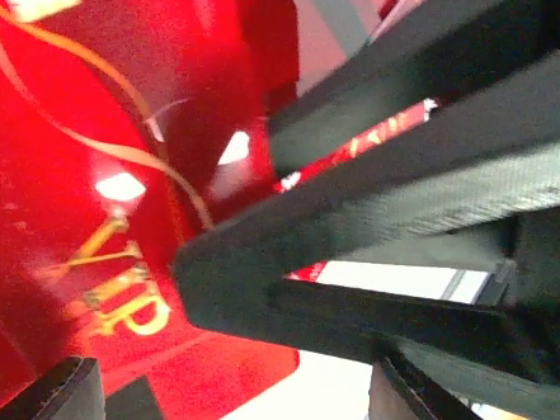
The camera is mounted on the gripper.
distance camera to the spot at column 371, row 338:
3.7 in
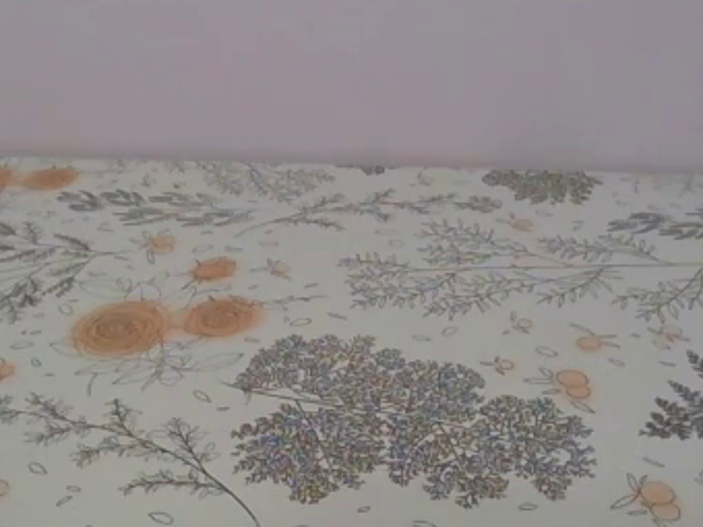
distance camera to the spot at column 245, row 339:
13.7 in
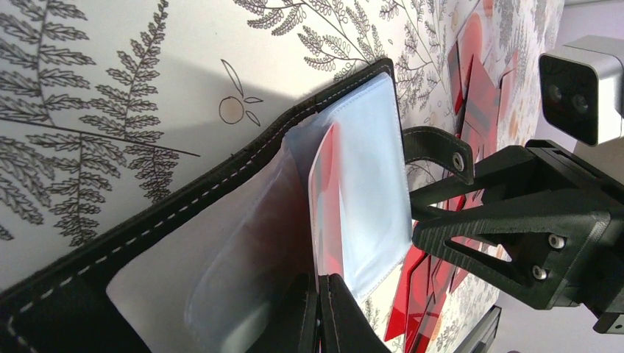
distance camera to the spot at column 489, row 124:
12.6 in
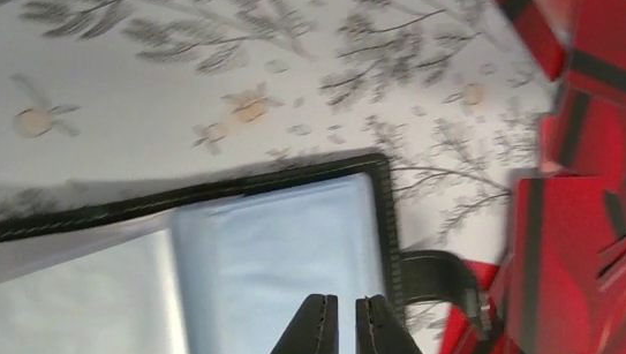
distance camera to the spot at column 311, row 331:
3.1 in
